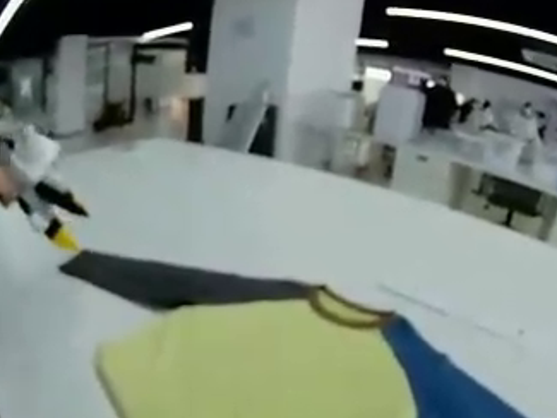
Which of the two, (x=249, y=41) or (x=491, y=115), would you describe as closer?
(x=249, y=41)

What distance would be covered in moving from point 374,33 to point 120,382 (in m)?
6.861

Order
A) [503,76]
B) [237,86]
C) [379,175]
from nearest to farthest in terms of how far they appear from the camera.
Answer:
[237,86]
[379,175]
[503,76]

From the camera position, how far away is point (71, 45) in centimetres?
491.2

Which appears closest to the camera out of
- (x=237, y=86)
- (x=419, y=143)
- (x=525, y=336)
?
(x=525, y=336)

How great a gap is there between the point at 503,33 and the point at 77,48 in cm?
691.8

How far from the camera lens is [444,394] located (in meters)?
0.348

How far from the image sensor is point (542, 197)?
8.656ft

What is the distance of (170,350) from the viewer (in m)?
0.409

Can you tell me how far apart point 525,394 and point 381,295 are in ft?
0.913

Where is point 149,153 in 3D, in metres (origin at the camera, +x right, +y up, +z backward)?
(-0.563, 0.258, -1.523)

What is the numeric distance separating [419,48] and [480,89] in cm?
135.1

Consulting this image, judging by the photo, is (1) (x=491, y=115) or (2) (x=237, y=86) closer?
(2) (x=237, y=86)

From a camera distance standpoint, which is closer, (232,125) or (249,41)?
(232,125)

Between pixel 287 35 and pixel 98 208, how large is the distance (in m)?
2.409

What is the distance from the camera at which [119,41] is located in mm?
5503

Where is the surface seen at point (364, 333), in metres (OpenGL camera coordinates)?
(0.115, -0.167, -0.461)

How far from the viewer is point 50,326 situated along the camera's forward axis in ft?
1.423

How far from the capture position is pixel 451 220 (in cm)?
96.0

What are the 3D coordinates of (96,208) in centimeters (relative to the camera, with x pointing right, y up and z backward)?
(-47.8, 2.1, -87.9)

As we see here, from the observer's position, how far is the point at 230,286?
22.02 inches

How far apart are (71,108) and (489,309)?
6.463 meters

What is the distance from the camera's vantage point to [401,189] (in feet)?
8.131
